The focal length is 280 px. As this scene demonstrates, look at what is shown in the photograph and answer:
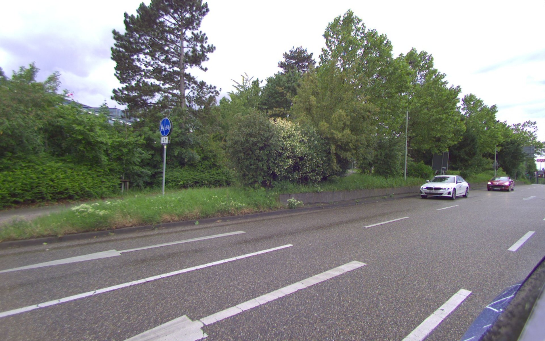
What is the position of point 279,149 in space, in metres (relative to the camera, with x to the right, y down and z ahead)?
(0.45, -0.73, 11.86)

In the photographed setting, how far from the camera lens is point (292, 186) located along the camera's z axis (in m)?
11.8

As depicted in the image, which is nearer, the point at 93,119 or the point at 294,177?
the point at 294,177

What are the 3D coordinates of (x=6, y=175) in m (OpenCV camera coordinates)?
(-9.03, 0.27, 9.67)

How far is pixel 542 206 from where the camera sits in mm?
13107

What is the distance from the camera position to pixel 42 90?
1325 cm

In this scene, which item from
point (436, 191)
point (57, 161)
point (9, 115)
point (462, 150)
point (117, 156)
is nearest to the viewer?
point (9, 115)

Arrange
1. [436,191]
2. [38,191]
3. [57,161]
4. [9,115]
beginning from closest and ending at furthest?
[9,115]
[38,191]
[57,161]
[436,191]

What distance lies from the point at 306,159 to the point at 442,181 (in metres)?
10.5

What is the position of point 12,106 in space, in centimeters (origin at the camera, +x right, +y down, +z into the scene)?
(-913, -208, 1003)

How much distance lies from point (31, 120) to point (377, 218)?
12.6 meters

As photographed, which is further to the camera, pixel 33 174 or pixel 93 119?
pixel 93 119

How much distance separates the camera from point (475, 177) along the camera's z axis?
32.7 m

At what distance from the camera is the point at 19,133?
9706mm

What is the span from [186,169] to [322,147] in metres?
9.04

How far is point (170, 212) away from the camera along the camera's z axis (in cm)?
799

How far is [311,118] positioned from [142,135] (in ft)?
33.4

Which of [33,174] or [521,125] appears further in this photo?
[521,125]

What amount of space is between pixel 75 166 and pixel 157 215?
22.0 ft

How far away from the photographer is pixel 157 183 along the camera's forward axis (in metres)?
17.2

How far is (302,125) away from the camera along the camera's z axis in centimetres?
1498

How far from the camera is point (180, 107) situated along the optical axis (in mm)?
17683

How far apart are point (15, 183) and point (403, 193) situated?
19735 millimetres
